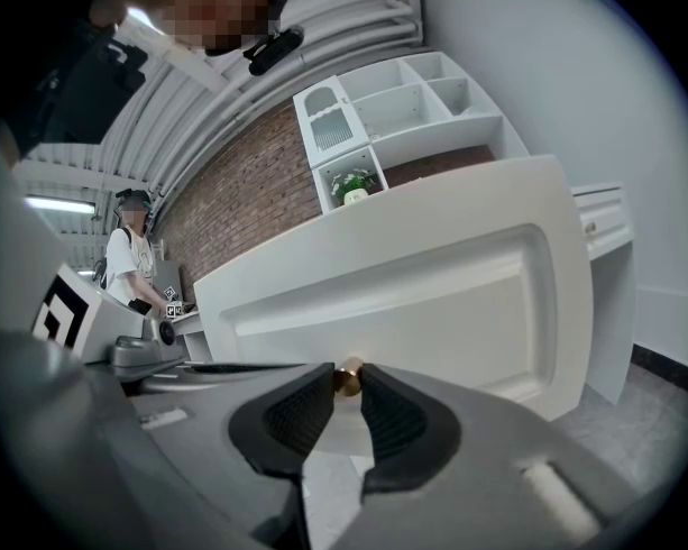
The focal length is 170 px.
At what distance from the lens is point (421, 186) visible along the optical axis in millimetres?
102

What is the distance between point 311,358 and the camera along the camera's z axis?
4.88 inches

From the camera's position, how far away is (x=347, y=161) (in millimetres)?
720

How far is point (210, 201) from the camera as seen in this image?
147.2 centimetres

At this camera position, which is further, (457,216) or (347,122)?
(347,122)

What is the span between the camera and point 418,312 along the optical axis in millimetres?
106

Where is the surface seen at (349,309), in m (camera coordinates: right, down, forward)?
(0.004, 0.024, 0.118)

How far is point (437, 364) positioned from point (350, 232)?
0.11 m

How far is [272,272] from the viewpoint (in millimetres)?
130

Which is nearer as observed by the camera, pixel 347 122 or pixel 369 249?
pixel 369 249

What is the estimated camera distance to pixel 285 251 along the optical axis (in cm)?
12.7

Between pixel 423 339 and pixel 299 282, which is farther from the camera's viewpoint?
pixel 299 282

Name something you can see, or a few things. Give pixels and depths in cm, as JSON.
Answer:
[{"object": "brass knob", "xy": [348, 376], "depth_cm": 9.6}]

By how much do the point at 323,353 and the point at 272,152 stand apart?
1662 mm

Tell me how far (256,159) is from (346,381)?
5.851ft

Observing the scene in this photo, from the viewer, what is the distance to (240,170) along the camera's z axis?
132.4 cm

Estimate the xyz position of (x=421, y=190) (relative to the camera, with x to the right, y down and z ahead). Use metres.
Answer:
(0.052, -0.058, 0.102)
